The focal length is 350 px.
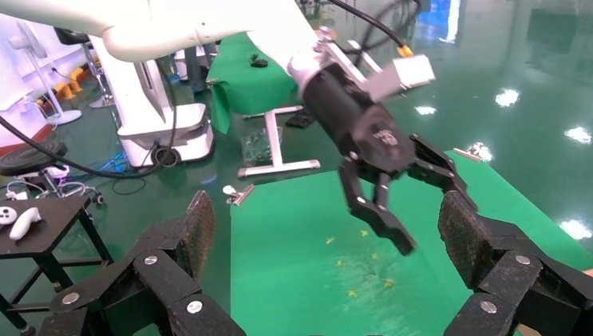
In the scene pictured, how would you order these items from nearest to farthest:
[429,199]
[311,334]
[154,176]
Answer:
[311,334], [429,199], [154,176]

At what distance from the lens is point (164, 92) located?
7.923 feet

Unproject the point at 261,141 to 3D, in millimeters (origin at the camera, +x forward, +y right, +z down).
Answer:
(2679, -267, -199)

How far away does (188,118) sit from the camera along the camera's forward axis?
244.6 centimetres

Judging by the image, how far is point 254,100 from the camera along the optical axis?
6.270 feet

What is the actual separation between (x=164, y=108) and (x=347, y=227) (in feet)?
6.830

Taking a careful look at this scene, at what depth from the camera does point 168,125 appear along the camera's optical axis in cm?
240.5

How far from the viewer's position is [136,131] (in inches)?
92.13

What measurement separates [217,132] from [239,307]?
2481 millimetres

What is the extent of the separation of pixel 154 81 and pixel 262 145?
2.798ft

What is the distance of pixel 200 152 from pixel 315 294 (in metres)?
2.115

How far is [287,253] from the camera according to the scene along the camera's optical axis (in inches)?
24.90

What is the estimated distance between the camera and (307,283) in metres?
0.569

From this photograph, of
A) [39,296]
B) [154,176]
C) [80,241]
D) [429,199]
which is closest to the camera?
[429,199]

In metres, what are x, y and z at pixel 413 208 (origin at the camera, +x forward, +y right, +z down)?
(0.705, 0.238, 0.083)

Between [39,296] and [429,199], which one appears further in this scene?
[39,296]

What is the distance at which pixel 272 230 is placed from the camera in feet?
2.266

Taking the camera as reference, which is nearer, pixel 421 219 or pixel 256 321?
pixel 256 321

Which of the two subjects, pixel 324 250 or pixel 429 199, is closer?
pixel 324 250

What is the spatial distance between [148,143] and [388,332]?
7.427ft

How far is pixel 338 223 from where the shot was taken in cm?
69.0

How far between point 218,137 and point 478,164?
7.498 ft

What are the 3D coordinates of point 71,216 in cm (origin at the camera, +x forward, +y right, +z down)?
(122.9, -79.5, 17.3)
